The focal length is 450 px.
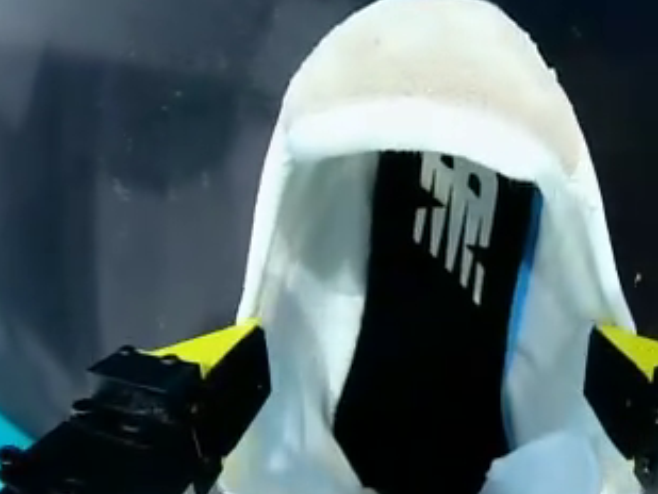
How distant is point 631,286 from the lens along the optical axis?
0.575 feet

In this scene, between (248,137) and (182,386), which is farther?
(248,137)

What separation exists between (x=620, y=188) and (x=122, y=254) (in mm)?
249

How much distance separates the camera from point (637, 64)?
0.142 m

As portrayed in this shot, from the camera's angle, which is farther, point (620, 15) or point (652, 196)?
point (652, 196)

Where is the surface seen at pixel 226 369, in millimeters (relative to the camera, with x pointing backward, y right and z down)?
(-92, -22, 26)

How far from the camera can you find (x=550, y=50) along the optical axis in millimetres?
150

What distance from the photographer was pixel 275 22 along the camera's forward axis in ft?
0.565

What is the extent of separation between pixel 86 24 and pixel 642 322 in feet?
1.056

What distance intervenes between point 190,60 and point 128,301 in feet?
0.447

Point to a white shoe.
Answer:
(429, 282)

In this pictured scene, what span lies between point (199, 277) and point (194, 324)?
2.9cm

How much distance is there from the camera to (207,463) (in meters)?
0.081

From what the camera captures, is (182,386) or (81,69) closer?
(182,386)

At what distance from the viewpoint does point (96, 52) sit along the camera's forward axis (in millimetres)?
197

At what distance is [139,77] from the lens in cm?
19.5

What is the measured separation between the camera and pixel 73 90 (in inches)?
8.17

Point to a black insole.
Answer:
(437, 322)

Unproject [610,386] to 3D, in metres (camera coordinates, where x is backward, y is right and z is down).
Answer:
(-0.082, 0.059, 0.034)
